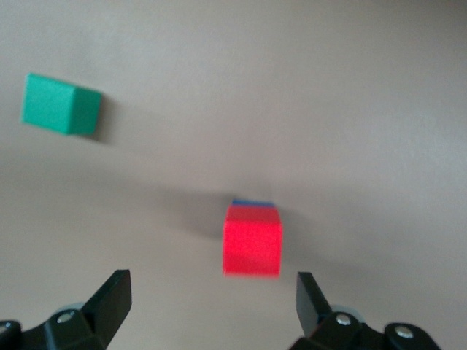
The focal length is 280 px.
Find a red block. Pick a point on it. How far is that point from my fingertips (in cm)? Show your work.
Where the fingertips would meet: at (216, 278), depth ≈ 16.4 cm
Red block: at (252, 226), depth ≈ 23.8 cm
Forward = object depth − fingertip depth = 23.8 − 16.4 = 7.4 cm
Right of the fingertips ≈ 2.5 cm
Down from the fingertips ≈ -1.7 cm
Distance = √(forward² + right² + down²) = √(7.4² + 2.5² + (-1.7)²) = 8.0 cm
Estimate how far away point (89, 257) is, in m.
0.35
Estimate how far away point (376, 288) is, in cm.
34.2
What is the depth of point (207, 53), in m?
0.30
